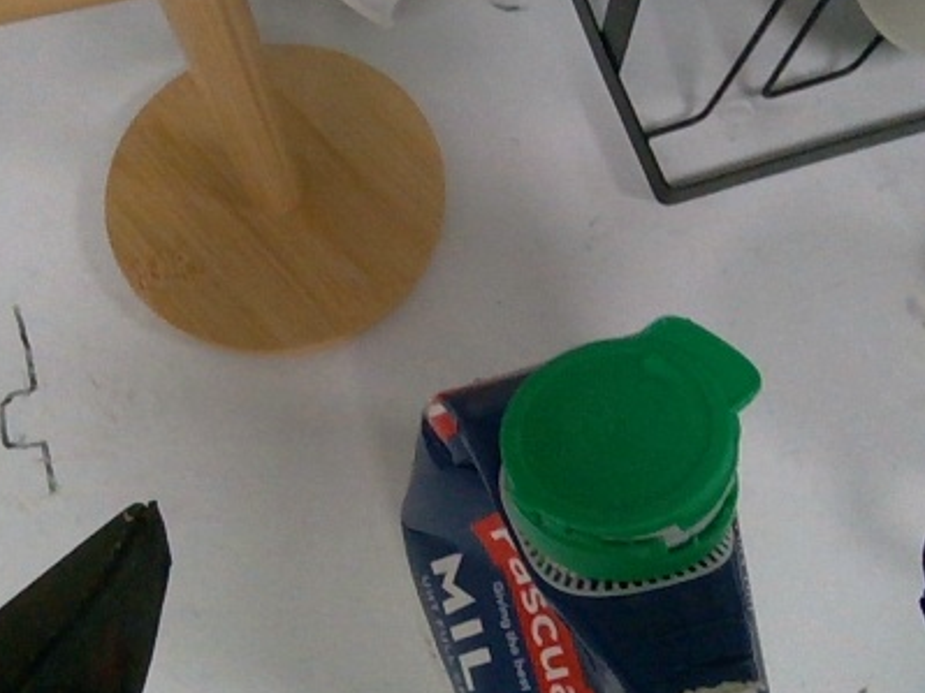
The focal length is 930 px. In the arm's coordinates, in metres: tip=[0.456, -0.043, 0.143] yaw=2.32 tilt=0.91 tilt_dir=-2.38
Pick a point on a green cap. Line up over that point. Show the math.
Green cap: at (620, 446)
Spot straight below the gripper: (513, 541)
Error right in the image ≈ 0.013 m
Error up in the image ≈ 0.011 m
Image right, in the arm's axes = (cos(yaw), sin(yaw)) = (cos(2.32), sin(2.32)) = (-0.681, 0.732)
Image up, in the arm's axes = (-sin(yaw), cos(yaw)) = (-0.732, -0.681)
Move = error right × image right + error up × image up = 0.013 × (-0.681, 0.732) + 0.011 × (-0.732, -0.681) = (-0.017, 0.002) m
Goal = tip + move = (0.456, -0.043) + (-0.017, 0.002) = (0.439, -0.041) m
Length of the move = √((-0.017)² + 0.002²) = 0.017 m
Already lined up (within 0.02 m)? 0.017 < 0.02, so yes
